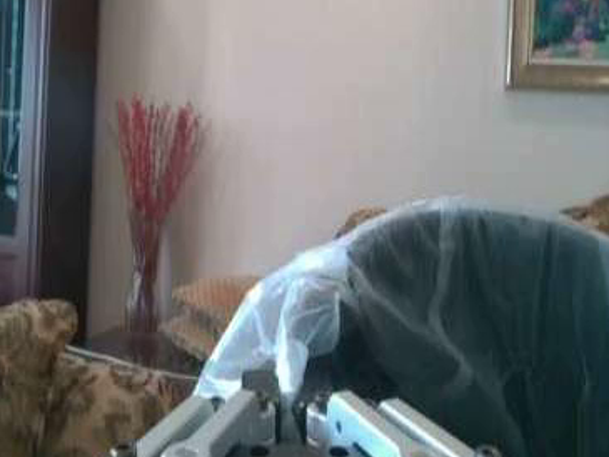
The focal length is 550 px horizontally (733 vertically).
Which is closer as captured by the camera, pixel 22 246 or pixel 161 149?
pixel 22 246

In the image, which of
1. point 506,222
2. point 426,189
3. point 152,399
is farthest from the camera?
point 426,189

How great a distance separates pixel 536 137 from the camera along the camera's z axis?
7.480 feet

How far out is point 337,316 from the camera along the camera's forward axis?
0.211 metres

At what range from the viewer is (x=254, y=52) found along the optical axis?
2.386 meters

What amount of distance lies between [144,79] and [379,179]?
111.8 centimetres

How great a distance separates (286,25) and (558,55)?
1117 millimetres

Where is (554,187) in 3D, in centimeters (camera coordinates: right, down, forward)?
(100.4, -12.7, 227.3)

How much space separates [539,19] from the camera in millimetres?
2260

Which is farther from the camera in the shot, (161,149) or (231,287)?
(161,149)

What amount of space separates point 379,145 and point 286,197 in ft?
1.414

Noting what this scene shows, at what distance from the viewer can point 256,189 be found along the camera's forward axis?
238.1 cm

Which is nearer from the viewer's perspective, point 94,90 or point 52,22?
point 52,22

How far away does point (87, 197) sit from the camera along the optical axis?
2.407 m

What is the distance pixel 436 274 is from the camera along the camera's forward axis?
0.781 feet

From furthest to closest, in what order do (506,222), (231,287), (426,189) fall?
(426,189) → (231,287) → (506,222)

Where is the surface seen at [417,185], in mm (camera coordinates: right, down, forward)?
(461, -135, 2274)

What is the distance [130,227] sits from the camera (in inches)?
87.51

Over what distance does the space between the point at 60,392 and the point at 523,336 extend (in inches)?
36.28

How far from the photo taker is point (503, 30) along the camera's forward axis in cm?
228.9

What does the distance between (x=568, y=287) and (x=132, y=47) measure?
2.464 m

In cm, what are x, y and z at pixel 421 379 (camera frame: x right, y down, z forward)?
(4.7, 4.6, 22.7)

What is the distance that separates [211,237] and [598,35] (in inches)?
67.13
